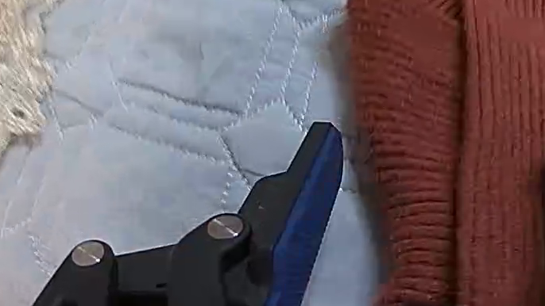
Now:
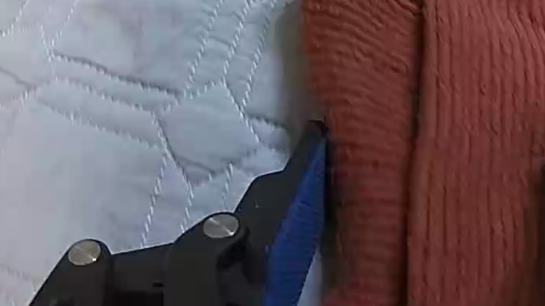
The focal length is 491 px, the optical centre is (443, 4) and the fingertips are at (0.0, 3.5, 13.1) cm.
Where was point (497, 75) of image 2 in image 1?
[535, 83]
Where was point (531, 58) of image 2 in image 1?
out of view
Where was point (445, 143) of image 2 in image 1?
[488, 146]
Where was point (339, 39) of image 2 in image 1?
[386, 58]
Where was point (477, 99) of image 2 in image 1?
[517, 106]
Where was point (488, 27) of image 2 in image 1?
[526, 39]
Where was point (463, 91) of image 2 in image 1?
[504, 99]
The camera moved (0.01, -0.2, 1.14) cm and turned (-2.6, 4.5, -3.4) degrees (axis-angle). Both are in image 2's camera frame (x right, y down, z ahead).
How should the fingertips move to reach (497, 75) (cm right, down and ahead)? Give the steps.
Same point in image 1: (535, 83)
Lens distortion: too large to triangulate
Depth: about 13.0 cm
Right of the camera = (x - centre x) * depth / focal length = (497 - 443) * 13.0 / 491 = 1.4 cm
Down from the camera = (y - centre y) * depth / focal length = (75 - 4) * 13.0 / 491 = 1.9 cm
Offset = (right, down, depth) - fingertips = (1.4, 1.9, 13.0) - (0.0, 3.5, 13.1) = (1.4, -1.6, -0.1) cm
If I closed now, would that point be between the fingertips? maybe
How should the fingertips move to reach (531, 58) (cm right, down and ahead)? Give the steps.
Same point in image 1: out of view, so can't triangulate
Depth: about 13.9 cm
Right of the camera = (x - centre x) * depth / focal length = (531 - 443) * 13.9 / 491 = 2.5 cm
Down from the camera = (y - centre y) * depth / focal length = (58 - 4) * 13.9 / 491 = 1.5 cm
Offset = (right, down, depth) - fingertips = (2.5, 1.5, 13.9) - (0.0, 3.5, 13.1) = (2.5, -2.0, 0.8) cm
If I closed now, would that point be between the fingertips? maybe
